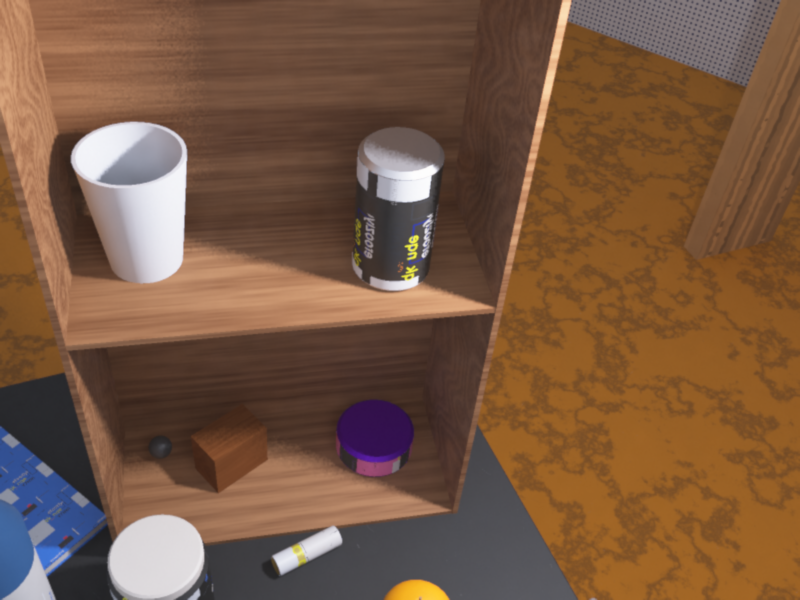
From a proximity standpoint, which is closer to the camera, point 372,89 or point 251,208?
point 372,89

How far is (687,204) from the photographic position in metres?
2.562

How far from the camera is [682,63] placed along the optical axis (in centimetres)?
313.2

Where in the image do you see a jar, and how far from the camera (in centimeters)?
(159,562), 79.0 centimeters

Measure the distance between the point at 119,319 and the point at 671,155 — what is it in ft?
7.608

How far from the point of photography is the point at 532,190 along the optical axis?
100.52 inches

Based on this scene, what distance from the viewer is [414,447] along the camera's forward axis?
3.334ft

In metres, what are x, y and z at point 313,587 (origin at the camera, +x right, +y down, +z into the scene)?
(-0.085, 0.284, 0.894)

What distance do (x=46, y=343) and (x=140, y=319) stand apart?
1.438m

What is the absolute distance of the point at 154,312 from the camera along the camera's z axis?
0.713m

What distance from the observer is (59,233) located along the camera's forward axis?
0.696m

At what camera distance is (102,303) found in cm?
71.6

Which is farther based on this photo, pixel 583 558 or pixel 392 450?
pixel 583 558

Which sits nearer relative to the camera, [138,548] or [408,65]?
[408,65]

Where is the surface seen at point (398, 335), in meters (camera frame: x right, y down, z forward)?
(-0.002, 0.039, 0.983)

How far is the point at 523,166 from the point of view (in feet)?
2.139

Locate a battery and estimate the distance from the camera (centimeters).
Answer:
(306, 550), 90.0 centimeters

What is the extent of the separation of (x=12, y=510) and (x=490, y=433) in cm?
132.8

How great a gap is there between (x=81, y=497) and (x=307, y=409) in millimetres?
259
